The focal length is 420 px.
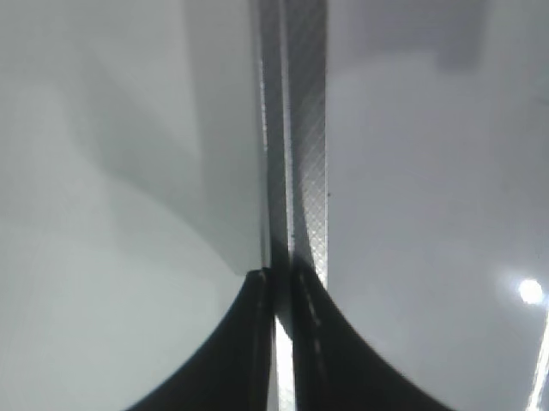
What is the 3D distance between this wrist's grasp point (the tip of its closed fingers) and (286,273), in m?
0.013

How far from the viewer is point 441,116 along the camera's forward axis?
4.73 inches

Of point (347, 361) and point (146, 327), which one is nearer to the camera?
point (347, 361)

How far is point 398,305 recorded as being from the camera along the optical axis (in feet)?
0.481

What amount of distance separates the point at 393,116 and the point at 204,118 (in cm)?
5.2

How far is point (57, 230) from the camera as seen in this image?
0.116m

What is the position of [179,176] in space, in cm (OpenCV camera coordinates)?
(-2.6, -0.4, 11.5)

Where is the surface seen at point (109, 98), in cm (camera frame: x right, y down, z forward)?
(-4.1, -2.3, 10.5)

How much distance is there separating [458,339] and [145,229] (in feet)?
0.395

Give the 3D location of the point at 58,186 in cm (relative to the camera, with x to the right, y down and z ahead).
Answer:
(-5.6, -0.1, 11.1)

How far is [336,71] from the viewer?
11.0 cm

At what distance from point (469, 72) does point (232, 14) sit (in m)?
0.066

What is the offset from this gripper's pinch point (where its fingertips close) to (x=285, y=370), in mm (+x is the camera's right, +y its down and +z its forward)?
(1, 23, 18)

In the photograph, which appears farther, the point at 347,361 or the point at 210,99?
the point at 210,99

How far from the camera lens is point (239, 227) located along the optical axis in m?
0.126

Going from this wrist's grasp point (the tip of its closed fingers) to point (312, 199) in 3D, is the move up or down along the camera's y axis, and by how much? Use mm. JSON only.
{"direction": "up", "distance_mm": 33}

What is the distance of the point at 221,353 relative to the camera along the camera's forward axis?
3.02 inches

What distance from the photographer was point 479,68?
0.382 feet

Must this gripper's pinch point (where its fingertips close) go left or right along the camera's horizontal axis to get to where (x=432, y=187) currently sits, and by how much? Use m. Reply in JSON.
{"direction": "right", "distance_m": 0.046}

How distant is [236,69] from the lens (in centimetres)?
10.7

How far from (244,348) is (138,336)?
6.6cm

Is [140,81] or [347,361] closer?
[347,361]

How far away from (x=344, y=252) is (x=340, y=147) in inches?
1.40

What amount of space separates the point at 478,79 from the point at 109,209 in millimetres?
107

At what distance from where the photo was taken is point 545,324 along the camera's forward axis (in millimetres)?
162
